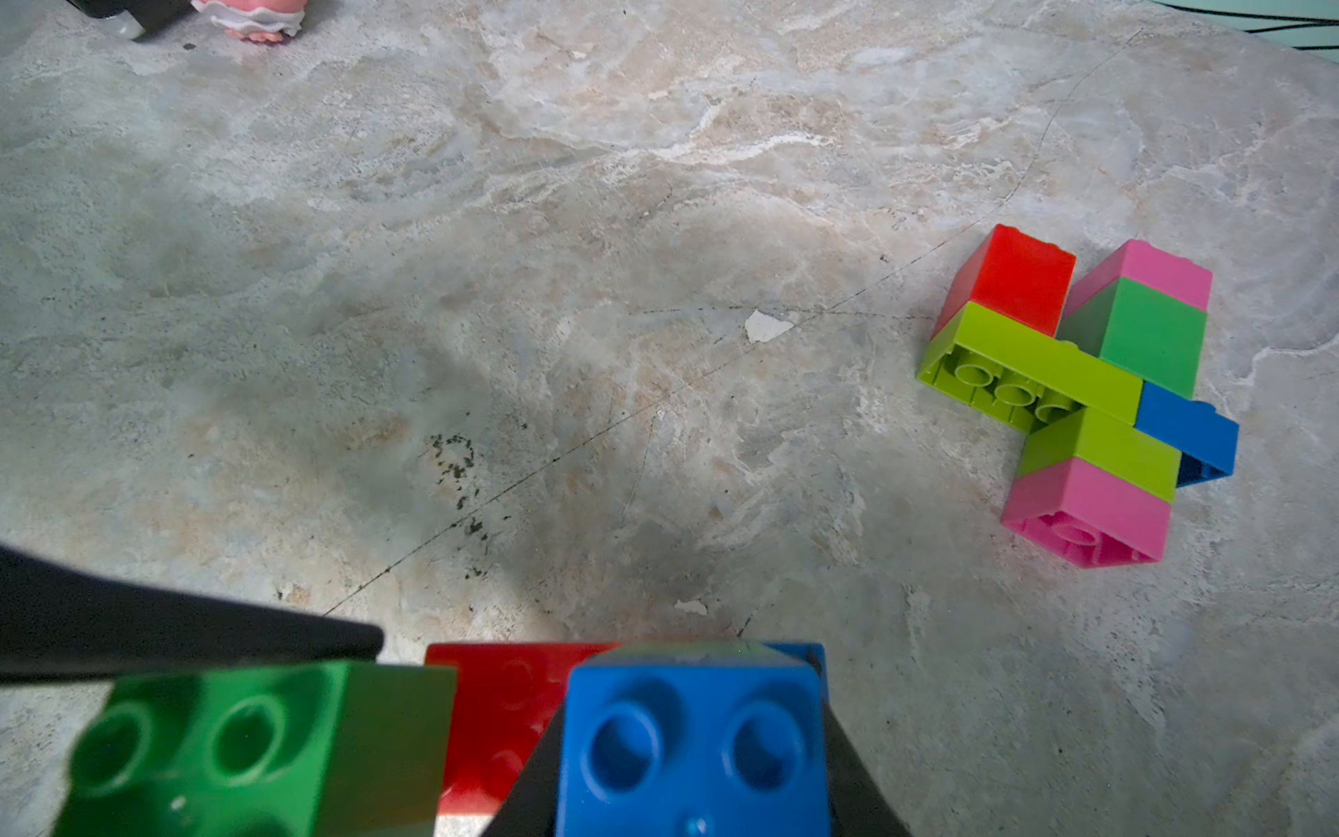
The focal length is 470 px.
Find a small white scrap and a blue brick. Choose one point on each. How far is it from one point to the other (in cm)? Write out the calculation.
Small white scrap: pixel (764, 326), depth ≈ 21.2 cm
Blue brick: pixel (690, 730), depth ≈ 5.7 cm
Gap in the image plane ≈ 8.1 cm
Depth gap = 21.2 − 5.7 = 15.5 cm
Distance = √(gap in the image plane² + depth gap²) = √(8.1² + 15.5²) = 17.5 cm
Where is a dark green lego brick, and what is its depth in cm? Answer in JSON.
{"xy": [1132, 326], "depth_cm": 18.3}
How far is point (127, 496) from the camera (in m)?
0.177
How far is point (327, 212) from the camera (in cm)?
22.5
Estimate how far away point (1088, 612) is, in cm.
17.5
